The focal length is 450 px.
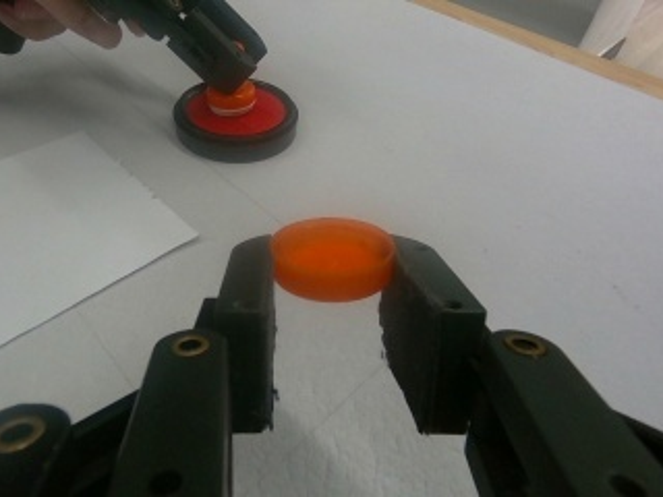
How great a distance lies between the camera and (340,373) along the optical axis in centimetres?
15.9

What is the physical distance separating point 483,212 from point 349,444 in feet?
0.450

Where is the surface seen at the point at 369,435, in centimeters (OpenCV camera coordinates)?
(1.2, 6.0, 14.5)

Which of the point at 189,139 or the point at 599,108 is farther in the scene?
the point at 599,108

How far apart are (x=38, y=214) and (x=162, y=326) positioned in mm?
87

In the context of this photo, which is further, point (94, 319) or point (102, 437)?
point (94, 319)

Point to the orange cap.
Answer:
(332, 257)

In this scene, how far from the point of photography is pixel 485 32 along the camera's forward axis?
39.8 cm

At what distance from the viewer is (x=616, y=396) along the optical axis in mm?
168

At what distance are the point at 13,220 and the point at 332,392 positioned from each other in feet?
0.513

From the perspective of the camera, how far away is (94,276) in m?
0.171

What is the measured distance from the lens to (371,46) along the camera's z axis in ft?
1.148

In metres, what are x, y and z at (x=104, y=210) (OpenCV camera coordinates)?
(-0.104, -0.018, 0.196)

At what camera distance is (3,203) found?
0.190m

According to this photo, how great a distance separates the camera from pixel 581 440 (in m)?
0.054

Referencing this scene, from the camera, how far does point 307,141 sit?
25.4 cm

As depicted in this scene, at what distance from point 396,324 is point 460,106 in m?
0.244

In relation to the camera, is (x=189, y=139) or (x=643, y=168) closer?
(x=189, y=139)
